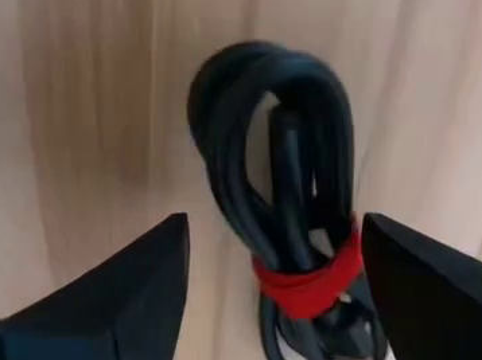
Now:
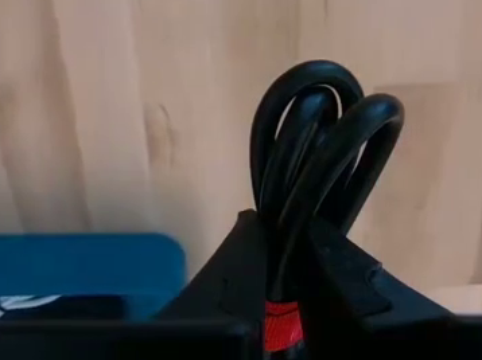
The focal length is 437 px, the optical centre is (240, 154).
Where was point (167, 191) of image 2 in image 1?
out of view
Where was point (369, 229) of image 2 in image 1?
out of view
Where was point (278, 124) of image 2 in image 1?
moved
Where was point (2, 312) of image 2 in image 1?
out of view
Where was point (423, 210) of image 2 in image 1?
out of view
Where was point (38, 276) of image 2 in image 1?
out of view
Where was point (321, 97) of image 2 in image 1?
moved
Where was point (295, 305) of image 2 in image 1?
on the gripper
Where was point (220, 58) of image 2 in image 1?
out of view
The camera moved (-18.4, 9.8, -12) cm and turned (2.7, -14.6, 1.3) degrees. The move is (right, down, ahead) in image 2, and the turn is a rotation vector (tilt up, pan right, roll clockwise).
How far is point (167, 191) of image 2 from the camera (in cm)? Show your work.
Match in image 1: out of view, so can't triangulate
Estimated depth ~ 28.1 cm
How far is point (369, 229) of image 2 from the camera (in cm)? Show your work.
Match in image 1: out of view, so can't triangulate
Estimated depth ~ 29.3 cm
